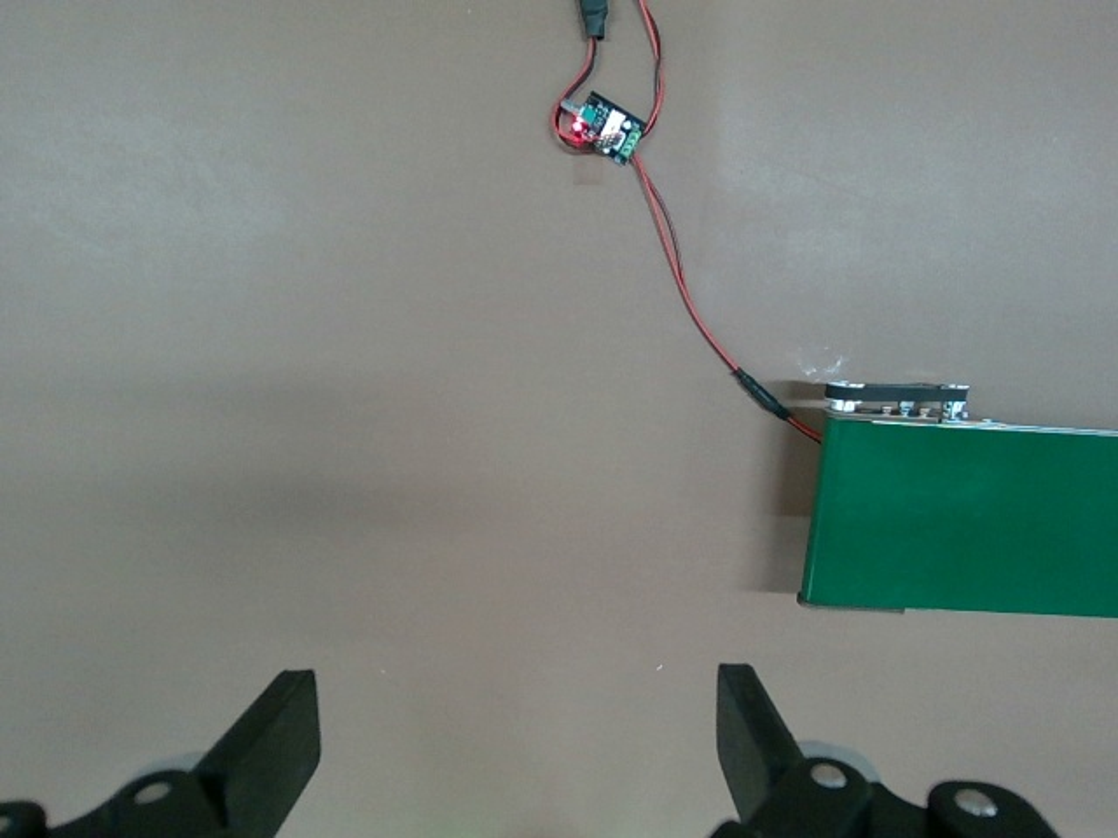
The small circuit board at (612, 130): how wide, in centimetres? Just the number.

3.3

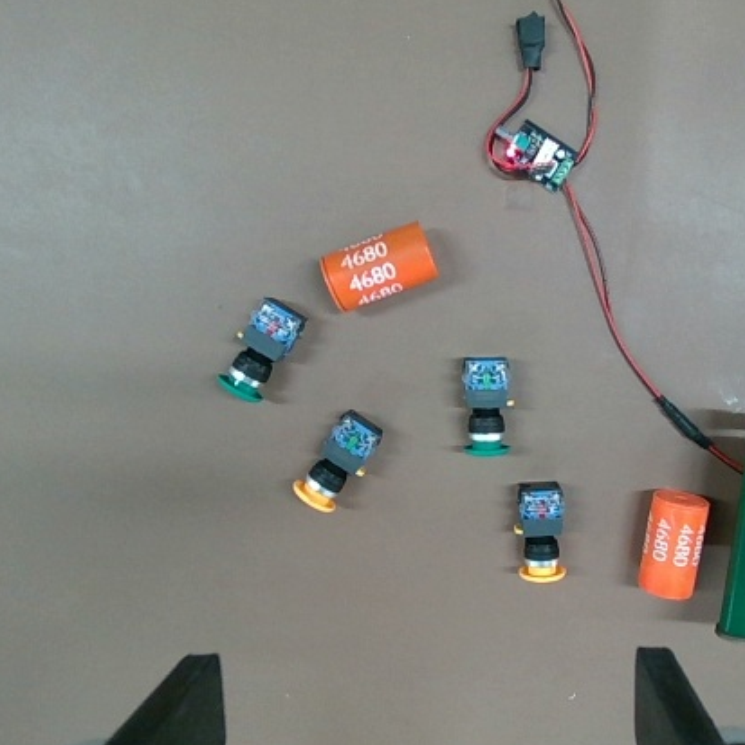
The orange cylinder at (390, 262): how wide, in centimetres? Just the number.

4.5

